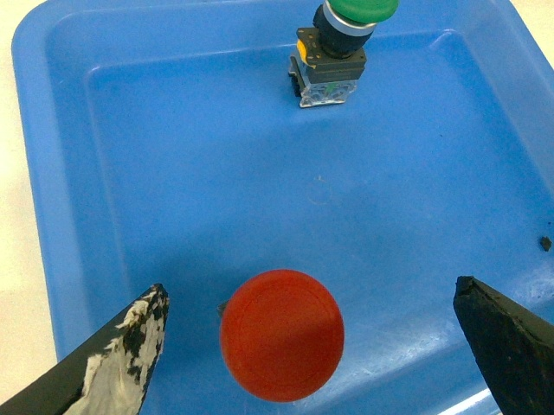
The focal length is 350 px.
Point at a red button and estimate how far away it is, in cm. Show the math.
Pixel: (281, 334)
Opposite edges: (220, 336), (344, 336)
Size in the image = 344 - 220 = 124 px
Actual size ≈ 3.8 cm
Depth = focal length * actual size / size in the image = 350 * 3.8 / 124 = 10.7 cm
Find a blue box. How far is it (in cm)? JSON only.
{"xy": [61, 217], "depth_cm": 14.3}
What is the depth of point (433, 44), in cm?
27.2
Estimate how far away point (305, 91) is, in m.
0.20
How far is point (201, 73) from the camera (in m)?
0.21
